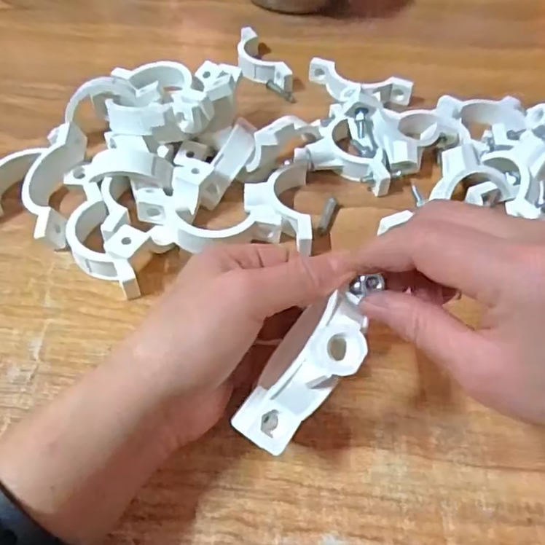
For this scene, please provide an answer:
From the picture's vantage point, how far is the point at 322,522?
23.8 cm

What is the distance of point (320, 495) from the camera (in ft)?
0.806

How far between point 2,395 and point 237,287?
0.486ft

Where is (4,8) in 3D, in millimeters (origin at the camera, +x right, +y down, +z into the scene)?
(-284, -280, 579)

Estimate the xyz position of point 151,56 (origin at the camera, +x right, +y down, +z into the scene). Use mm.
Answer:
(-113, -202, 511)

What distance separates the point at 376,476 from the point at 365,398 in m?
0.039

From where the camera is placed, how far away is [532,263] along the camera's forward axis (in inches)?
6.75

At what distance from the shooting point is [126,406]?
0.646 feet

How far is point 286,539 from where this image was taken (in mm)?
234

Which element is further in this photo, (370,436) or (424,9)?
(424,9)

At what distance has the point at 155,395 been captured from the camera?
0.201 metres

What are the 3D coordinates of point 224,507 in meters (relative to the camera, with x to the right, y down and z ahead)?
(-0.021, 0.104, 0.241)

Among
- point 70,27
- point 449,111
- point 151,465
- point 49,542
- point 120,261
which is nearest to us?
point 49,542

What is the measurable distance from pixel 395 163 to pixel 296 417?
8.62 inches

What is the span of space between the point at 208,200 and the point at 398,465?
0.662 feet

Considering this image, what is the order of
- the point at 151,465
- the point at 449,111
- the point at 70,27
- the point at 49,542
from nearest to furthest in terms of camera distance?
the point at 49,542, the point at 151,465, the point at 449,111, the point at 70,27

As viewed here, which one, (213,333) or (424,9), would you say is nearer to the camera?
(213,333)

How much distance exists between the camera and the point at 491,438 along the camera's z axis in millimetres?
265

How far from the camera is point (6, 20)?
22.19 inches

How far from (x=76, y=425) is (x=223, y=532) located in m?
0.087

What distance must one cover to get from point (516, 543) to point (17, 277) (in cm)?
29.5

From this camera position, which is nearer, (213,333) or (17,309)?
(213,333)

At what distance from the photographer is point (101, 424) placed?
0.636 ft
